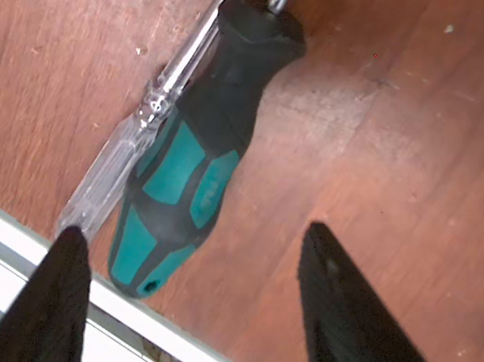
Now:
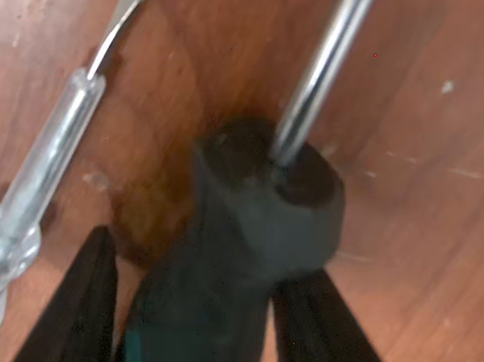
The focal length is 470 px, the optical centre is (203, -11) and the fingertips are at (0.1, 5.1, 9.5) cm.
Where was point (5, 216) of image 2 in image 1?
[160, 81]
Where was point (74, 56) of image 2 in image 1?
out of view
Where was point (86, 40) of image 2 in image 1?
out of view
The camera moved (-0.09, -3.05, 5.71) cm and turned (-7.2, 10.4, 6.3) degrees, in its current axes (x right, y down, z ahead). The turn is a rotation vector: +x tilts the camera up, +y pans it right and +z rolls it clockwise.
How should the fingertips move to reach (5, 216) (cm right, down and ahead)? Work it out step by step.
Match in image 1: (160, 81)
Lens distortion: small
Without the rotation = (160, 81) rotated by (7.2, -10.4, -6.3) degrees = (81, 32)
Disparity in y = 32 - 216 = -184 px
Pixels from centre = 32 - (-11) = 43 px
Depth = (focal length * move down - pixels from centre * move ahead) / disparity = (470 * (-3.05) - 43 * 5.71) / (-184) = (-1433.5 - 245.53) / (-184) = -1679.03 / (-184) = 9.1 cm
Right of the camera: about -3.8 cm
Down from the camera: about 4.1 cm
From the fingertips = (right, down, depth) - fingertips = (-3.8, 4.1, 9.1) - (0.1, 5.1, 9.5) = (-3.9, -1.0, -0.4) cm
If I closed now, would that point be between the fingertips? maybe
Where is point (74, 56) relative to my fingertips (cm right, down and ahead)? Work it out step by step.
Match in image 1: out of view, so can't triangulate
Depth: about 8.4 cm
Right of the camera = (x - centre x) * depth / focal length = (74 - 203) * 8.4 / 470 = -2.3 cm
Down from the camera = (y - centre y) * depth / focal length = (56 - (-11)) * 8.4 / 470 = 1.2 cm
From the fingertips = (right, down, depth) - fingertips = (-2.3, 1.2, 8.4) - (0.1, 5.1, 9.5) = (-2.4, -3.9, -1.1) cm
If I closed now, would that point be between the fingertips? no
